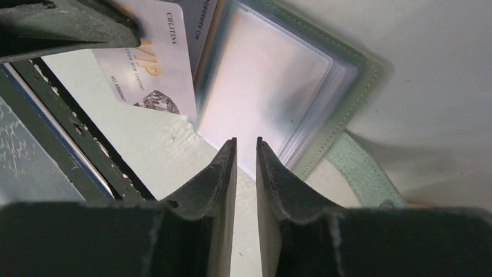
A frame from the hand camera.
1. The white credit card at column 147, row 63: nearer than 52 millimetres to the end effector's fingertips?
No.
